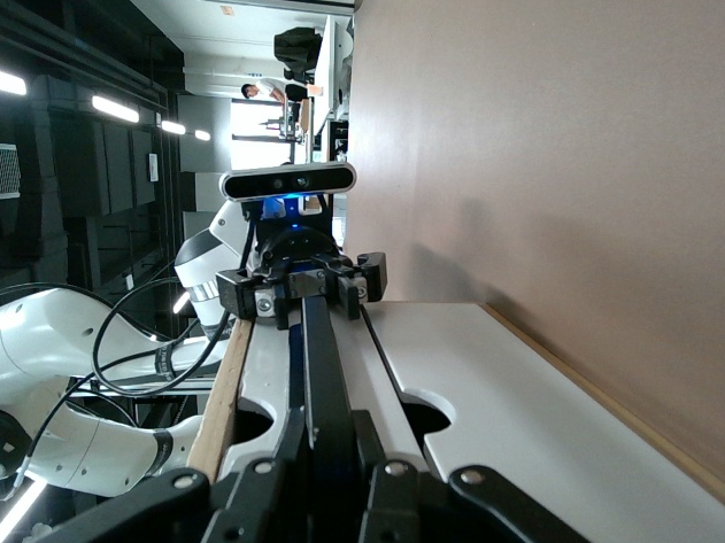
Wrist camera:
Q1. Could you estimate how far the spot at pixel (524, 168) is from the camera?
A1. 323 mm

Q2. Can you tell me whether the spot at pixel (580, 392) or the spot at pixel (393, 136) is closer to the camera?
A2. the spot at pixel (580, 392)

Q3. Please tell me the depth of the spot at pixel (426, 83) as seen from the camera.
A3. 564 mm

